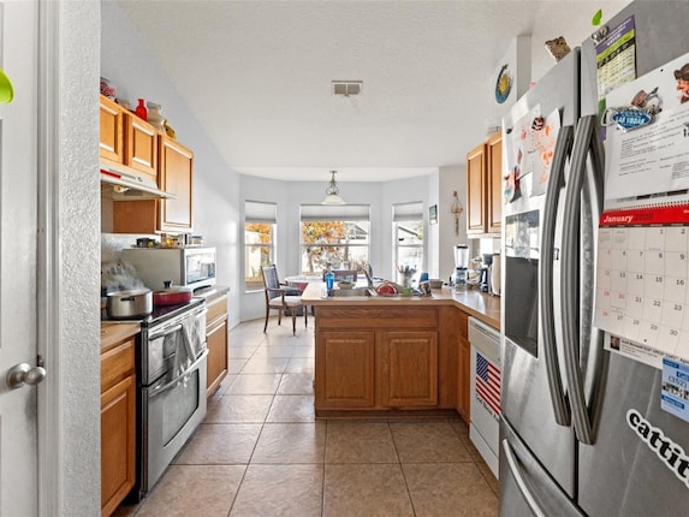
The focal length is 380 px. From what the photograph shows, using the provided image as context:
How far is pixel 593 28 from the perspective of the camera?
222cm

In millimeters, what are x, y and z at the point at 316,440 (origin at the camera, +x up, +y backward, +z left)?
(-1220, -2516, 186)

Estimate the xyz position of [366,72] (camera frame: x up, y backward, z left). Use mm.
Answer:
(1462, -2963, -169)

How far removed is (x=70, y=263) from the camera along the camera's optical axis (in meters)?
1.19

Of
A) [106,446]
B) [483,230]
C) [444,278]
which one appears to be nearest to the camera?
[106,446]

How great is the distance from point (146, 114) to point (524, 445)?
266 centimetres

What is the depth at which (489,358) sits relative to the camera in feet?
6.98

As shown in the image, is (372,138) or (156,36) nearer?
(156,36)

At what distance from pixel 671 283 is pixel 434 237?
5739mm

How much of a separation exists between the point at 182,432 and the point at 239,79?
2638 mm

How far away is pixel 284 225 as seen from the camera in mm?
7284

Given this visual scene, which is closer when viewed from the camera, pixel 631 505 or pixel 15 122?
pixel 631 505

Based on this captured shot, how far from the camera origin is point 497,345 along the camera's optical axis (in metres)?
2.01

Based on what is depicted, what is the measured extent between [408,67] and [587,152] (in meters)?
2.41

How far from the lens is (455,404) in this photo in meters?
2.78

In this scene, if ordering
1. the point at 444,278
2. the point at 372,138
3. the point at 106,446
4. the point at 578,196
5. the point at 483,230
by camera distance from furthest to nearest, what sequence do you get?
the point at 444,278 > the point at 372,138 > the point at 483,230 > the point at 106,446 > the point at 578,196

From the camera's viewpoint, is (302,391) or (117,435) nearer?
(117,435)

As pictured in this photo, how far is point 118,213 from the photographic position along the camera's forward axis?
98.8 inches

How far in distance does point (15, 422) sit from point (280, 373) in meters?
2.92

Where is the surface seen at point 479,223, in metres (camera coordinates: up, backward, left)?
(0.29, -3.11, -1.11)

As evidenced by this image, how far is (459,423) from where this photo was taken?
275 cm

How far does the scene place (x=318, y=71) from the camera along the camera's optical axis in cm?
293

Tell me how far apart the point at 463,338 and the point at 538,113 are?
5.97 feet
